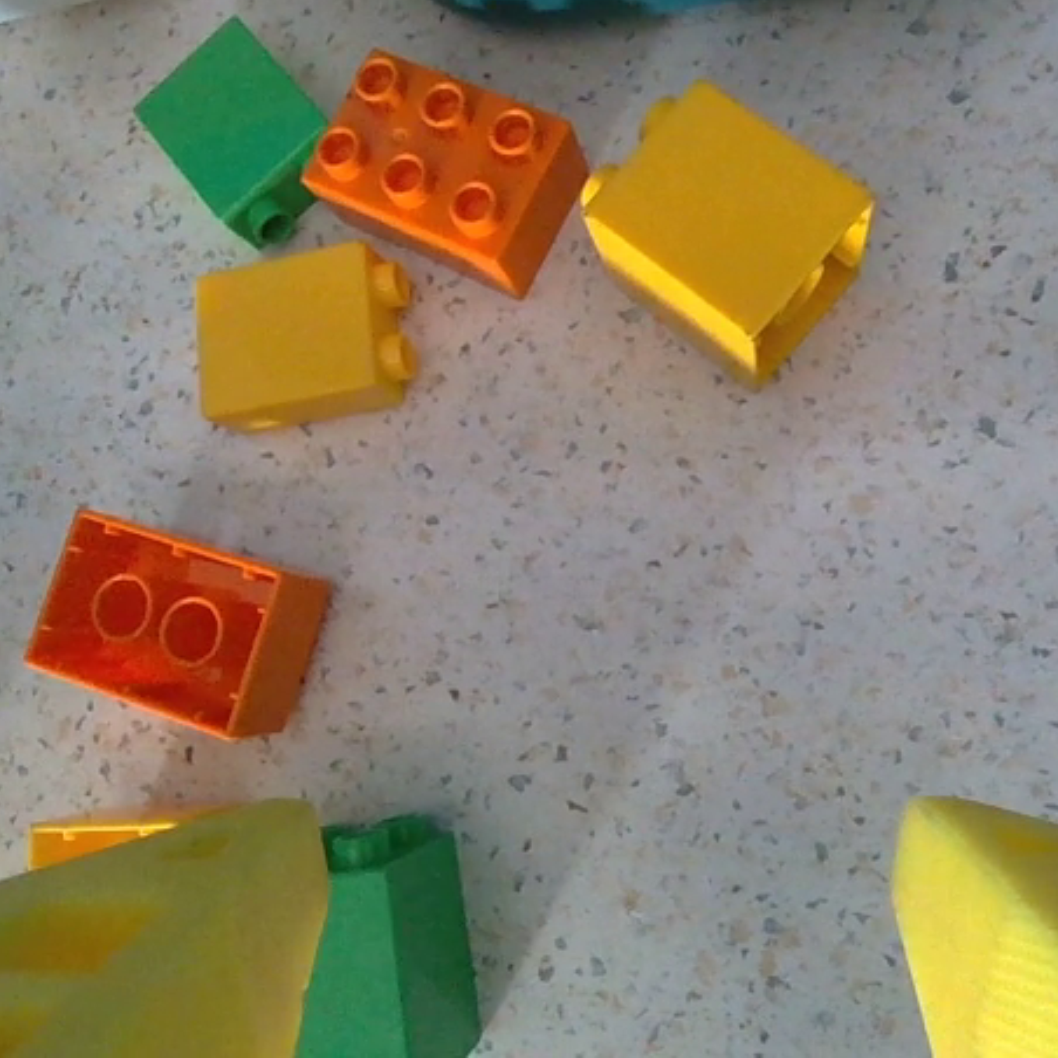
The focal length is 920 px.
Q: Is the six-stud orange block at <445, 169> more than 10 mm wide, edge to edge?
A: yes
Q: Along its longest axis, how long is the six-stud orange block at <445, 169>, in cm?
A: 5.1 cm
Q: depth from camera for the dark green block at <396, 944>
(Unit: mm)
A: 146 mm
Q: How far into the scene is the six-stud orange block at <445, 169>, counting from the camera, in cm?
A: 17.8 cm
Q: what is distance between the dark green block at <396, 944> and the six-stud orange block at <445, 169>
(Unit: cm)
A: 14.0 cm
